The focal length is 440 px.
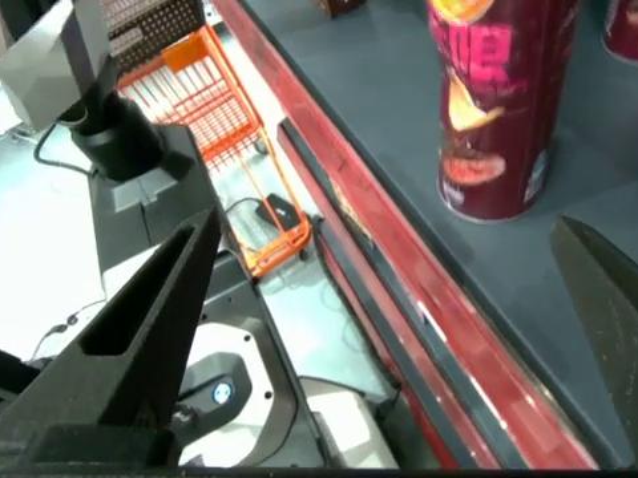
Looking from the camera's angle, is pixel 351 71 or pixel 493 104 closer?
pixel 493 104

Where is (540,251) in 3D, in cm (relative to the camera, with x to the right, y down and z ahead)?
(13.2, 0.7, 25.1)

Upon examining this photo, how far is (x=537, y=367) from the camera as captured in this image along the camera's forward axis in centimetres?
22.0

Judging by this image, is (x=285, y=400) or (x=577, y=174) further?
(x=285, y=400)

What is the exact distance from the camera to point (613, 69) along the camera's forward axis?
0.306 m

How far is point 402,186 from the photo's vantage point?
309mm

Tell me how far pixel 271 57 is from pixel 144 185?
0.741 ft

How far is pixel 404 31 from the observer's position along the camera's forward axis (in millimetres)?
390

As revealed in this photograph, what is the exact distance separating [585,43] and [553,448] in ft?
0.990

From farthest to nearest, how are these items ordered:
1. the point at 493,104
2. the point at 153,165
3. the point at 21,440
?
the point at 153,165 > the point at 493,104 > the point at 21,440

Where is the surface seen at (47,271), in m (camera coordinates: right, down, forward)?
(-1.124, 0.135, 1.910)

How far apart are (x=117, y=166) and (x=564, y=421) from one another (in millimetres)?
513

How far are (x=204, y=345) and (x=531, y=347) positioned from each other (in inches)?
11.23

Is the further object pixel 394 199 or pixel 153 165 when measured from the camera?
pixel 153 165

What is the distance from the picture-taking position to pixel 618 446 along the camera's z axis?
7.45 inches

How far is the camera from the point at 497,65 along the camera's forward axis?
17.5 centimetres

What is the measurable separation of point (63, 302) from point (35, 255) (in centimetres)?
36.2

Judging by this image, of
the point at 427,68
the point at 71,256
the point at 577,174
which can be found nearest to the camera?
the point at 577,174

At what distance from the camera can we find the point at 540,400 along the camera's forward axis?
211 millimetres

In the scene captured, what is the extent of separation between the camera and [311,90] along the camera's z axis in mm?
400

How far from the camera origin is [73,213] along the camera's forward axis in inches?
80.42

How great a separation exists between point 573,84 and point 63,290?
1951mm

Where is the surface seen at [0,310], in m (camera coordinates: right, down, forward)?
(-1.297, 0.291, 1.897)
